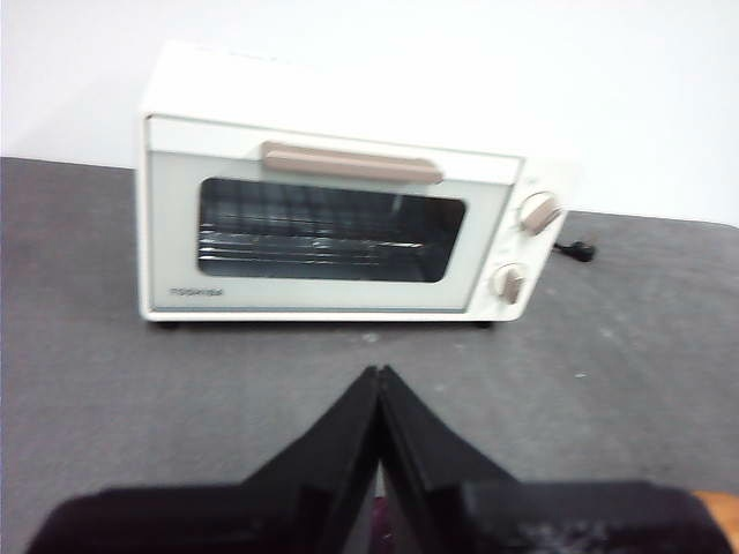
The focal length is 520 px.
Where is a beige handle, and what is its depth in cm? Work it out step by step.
Location: (278, 156)
Opposite edges: (262, 154), (443, 175)
Apparent size = √((443 − 262)² + (175 − 154)²) = 182 px
Real size ≈ 13.1 cm
Distance from the camera = focal length × real size / apparent size = 520 × 13.1 / 182 = 37.4 cm
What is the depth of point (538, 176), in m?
0.446
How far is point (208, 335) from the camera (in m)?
0.474
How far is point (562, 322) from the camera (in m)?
0.611
